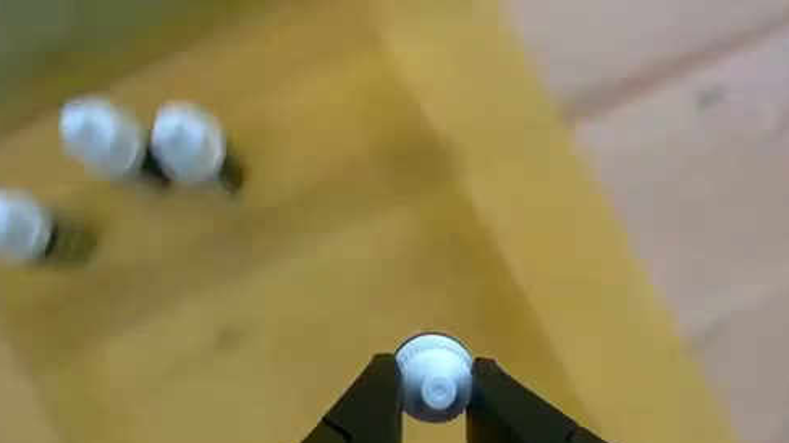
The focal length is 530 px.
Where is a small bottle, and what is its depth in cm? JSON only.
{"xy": [101, 131], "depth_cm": 14.1}
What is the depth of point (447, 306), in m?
0.186
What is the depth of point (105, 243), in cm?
18.1
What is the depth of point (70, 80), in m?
0.178
